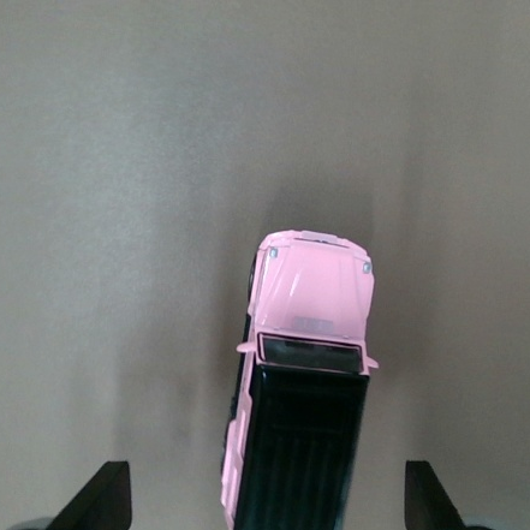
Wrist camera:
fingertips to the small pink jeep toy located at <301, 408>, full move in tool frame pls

right 1.1 cm, up 2.1 cm, forward 0.6 cm

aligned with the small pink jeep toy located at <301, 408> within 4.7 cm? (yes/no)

yes

